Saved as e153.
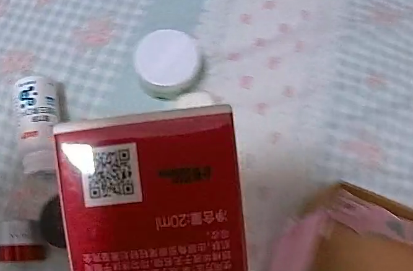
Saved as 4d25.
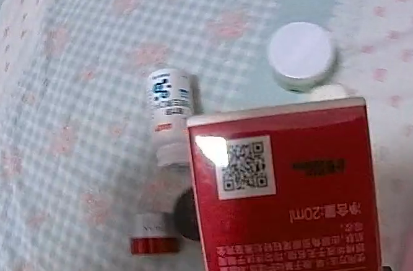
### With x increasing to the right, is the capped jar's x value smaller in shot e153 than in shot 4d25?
yes

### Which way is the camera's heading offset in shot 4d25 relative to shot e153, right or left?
left

